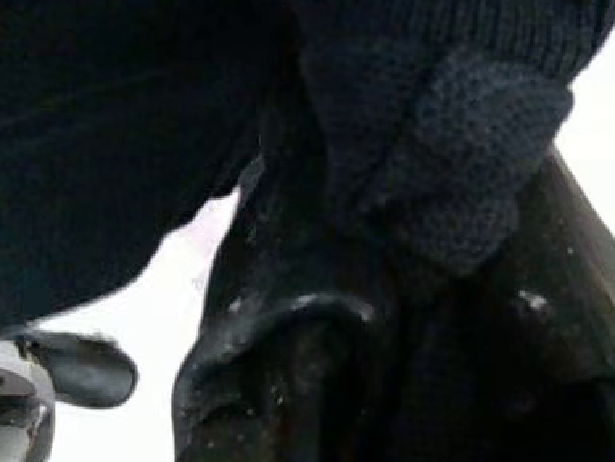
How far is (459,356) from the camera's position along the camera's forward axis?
0.06 metres

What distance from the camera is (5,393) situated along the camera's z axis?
42.9 centimetres

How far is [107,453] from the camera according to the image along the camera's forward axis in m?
0.71

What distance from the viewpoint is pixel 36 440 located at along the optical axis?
44.9 cm

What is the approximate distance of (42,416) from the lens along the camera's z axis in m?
0.46

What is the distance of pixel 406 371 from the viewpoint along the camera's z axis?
6.1cm

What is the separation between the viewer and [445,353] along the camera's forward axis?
0.06 metres

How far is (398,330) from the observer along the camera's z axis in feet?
0.19

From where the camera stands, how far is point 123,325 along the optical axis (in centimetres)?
73.6

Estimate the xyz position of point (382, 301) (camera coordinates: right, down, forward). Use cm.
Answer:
(0.6, 0.6, 5.6)
